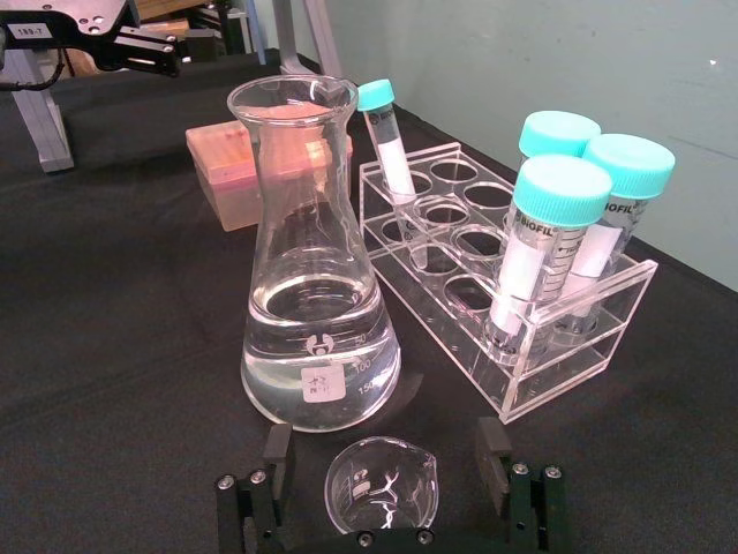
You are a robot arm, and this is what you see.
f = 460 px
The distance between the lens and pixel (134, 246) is 34 centimeters.
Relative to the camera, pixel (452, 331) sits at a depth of 26 centimeters.
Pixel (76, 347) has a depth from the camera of 26 centimeters.
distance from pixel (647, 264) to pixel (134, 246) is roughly 33 centimeters
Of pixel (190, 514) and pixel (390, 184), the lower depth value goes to pixel (190, 514).
